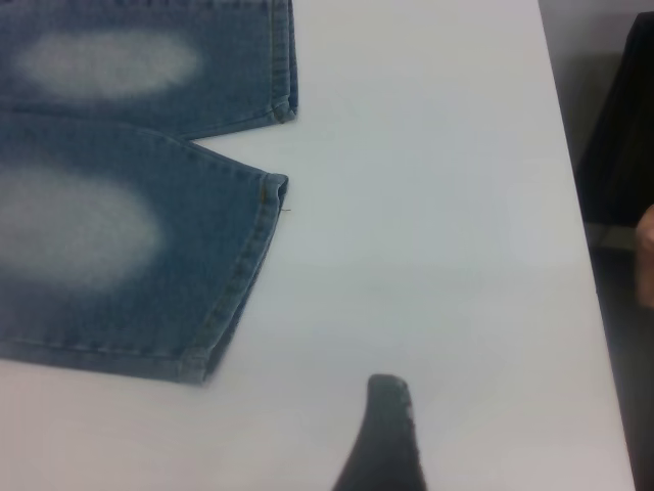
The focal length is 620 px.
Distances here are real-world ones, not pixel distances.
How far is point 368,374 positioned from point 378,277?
79 mm

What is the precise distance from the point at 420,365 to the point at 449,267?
8.5 cm

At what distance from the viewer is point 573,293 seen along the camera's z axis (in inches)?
18.17

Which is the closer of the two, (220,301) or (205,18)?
(220,301)

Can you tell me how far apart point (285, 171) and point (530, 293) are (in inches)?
8.74

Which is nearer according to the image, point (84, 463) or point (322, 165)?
point (84, 463)

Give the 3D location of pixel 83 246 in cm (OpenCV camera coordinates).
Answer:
(-18.6, -0.4, 48.8)

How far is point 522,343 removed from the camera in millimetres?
439

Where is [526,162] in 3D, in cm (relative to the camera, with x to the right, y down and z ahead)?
(17.5, -7.6, 53.2)

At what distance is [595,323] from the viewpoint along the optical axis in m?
0.447

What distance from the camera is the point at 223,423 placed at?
41.1 cm

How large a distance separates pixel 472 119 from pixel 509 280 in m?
0.171

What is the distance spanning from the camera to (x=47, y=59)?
60.3 centimetres

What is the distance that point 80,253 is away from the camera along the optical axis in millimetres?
484

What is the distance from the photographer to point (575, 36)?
835 mm

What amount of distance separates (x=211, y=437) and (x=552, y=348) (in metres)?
0.241

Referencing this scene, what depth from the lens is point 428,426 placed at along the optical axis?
40.9cm

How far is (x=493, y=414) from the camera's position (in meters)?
0.412

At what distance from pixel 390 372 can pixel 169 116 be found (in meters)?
0.311

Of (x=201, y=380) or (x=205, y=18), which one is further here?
(x=205, y=18)

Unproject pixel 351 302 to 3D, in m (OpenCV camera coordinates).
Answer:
(0.022, 0.038, 0.459)
